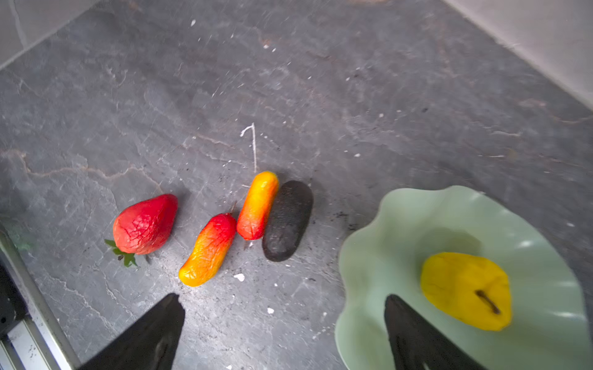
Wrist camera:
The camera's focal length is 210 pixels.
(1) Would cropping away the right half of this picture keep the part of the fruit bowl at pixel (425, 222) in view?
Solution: no
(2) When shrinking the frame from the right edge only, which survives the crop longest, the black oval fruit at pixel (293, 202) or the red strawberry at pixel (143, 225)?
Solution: the red strawberry
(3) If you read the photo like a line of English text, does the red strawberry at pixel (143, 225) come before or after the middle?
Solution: before
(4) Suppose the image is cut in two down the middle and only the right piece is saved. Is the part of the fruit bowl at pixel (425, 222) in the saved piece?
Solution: yes
